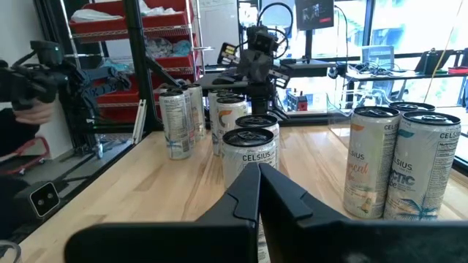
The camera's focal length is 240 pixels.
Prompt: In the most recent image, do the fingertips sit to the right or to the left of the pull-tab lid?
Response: Left.

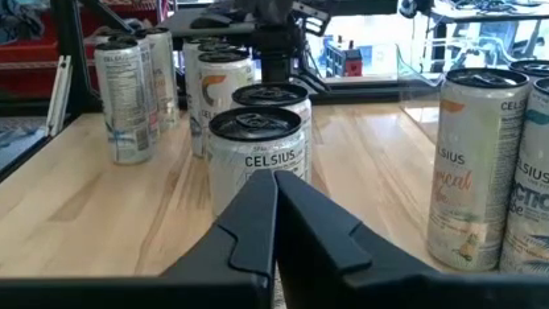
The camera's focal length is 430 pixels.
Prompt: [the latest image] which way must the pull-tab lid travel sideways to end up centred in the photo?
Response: Left.

